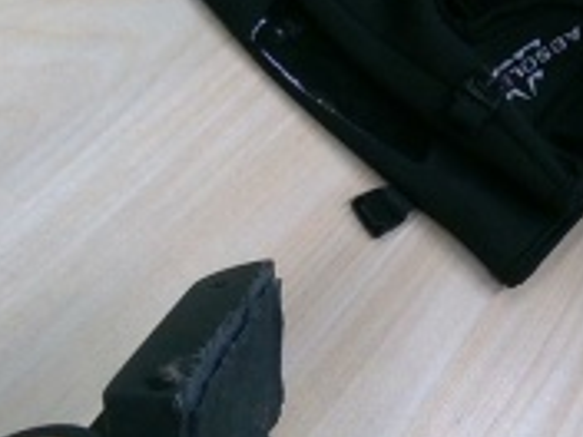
> What's the distance to the point at (24, 193) from the camera position?
0.188m
> Quick one: how much further out is the point at (216, 120) than the point at (349, 402)?
0.031m
> Work out how far the gloves near (468, 54) is from the camera's viewpoint.
0.219m
